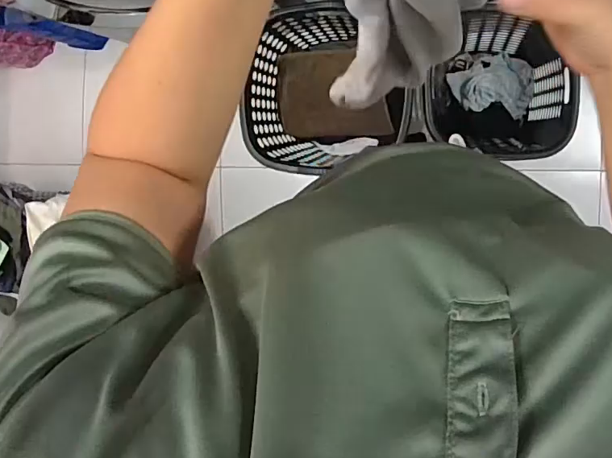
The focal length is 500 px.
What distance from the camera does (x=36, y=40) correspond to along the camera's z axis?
62.87 inches

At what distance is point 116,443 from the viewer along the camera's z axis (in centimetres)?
16.1

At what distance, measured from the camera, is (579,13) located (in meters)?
0.228

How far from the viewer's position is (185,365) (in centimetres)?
18.8

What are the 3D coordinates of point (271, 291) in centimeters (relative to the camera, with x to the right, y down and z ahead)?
(-1.5, 2.6, 20.9)

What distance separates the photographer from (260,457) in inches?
6.24

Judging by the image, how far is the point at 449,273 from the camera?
0.736 ft

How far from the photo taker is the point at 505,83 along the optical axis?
1223mm

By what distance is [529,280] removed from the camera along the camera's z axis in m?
0.214

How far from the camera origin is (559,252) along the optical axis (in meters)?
0.222
